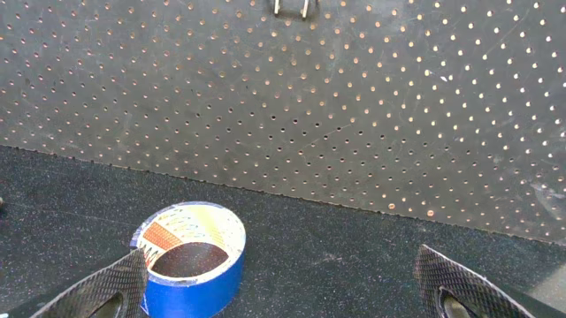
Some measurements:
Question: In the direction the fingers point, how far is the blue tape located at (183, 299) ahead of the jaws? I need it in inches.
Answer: Close to 2.3 in.

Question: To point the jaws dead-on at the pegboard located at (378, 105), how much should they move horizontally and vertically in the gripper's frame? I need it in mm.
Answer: In the tool frame, pointing the fingers straight at the pegboard located at (378, 105) calls for a shift of 101 mm to the right and 22 mm down.

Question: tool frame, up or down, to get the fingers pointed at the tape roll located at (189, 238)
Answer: Move down.

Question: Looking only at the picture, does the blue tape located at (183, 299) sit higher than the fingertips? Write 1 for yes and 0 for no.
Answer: 0.

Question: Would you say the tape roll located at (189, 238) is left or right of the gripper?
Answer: Looks like left.

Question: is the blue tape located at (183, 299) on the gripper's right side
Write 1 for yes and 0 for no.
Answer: 0

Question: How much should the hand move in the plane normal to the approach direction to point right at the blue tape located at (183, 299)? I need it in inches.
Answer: The gripper should go 2.8 in to the left and 4.2 in down.

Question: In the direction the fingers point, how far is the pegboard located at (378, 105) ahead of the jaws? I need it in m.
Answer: About 0.237 m.

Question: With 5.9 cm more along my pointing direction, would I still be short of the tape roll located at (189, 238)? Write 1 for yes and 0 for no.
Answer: 1

